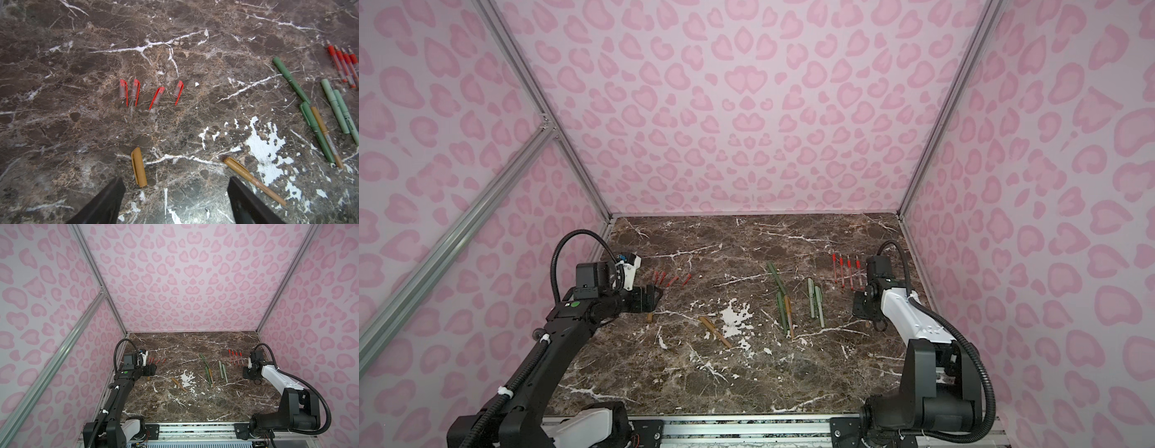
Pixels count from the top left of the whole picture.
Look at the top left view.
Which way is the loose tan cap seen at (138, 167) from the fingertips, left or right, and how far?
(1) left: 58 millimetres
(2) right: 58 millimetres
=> (1)
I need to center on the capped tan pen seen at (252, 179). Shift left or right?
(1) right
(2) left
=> (1)
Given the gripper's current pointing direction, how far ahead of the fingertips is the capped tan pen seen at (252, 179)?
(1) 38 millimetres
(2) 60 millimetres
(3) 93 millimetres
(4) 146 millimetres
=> (3)
